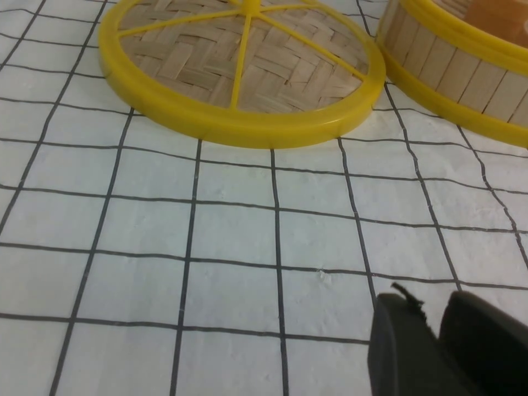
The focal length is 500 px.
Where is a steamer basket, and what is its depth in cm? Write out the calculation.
Pixel: (477, 88)
Opposite edges: (459, 124), (506, 41)
Size in the image = √((506 − 459)² + (124 − 41)²) = 95 px
True size ≈ 6.4 cm
Depth = focal length × true size ÷ size in the image = 500 × 6.4 ÷ 95 = 33.7 cm
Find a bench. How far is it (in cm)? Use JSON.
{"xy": [230, 230], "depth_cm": 27.2}
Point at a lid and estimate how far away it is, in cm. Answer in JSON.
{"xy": [242, 66], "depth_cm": 34.5}
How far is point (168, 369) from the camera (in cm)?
21.2
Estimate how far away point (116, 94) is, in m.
0.35
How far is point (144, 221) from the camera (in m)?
0.27
